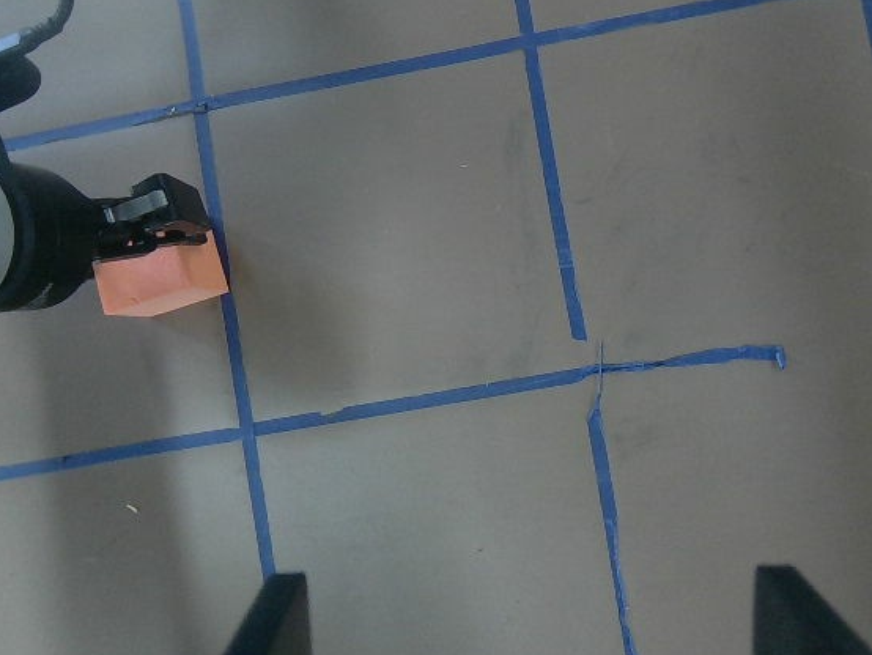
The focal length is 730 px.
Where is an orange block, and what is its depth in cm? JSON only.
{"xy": [166, 281], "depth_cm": 45.7}
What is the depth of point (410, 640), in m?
0.504
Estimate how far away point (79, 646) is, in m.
0.519
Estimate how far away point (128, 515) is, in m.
0.518
